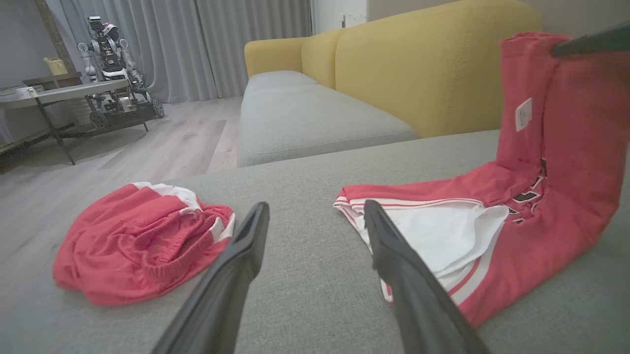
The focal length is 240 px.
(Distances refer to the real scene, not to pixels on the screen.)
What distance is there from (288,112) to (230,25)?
122.82 inches

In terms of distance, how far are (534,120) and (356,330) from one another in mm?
301

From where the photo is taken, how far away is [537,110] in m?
0.26

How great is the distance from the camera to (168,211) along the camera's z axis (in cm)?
30.2

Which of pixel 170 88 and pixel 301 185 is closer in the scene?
pixel 301 185

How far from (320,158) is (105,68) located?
2.81m

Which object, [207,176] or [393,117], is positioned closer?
[207,176]

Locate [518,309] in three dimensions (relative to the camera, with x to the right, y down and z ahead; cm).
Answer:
(17.9, 10.8, 20.5)

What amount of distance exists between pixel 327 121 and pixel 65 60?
321.7cm

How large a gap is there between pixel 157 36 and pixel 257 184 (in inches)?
149.76

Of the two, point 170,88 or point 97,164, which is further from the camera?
point 170,88

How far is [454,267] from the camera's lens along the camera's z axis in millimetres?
219

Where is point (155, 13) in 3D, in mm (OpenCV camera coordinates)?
(-2012, -2195, 2898)

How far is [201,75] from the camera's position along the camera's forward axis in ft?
10.95

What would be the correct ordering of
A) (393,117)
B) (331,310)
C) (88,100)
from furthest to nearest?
(88,100) → (393,117) → (331,310)

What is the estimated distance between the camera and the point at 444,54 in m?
0.65

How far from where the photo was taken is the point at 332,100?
3.343ft

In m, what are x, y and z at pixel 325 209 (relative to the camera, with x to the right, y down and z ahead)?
(0.014, 0.029, 0.325)

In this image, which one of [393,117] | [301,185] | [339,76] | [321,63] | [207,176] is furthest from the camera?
[321,63]

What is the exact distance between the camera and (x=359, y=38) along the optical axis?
1189 mm

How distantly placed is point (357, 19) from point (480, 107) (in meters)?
1.60

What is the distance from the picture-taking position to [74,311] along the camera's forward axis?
225 millimetres

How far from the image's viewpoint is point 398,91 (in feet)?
2.88
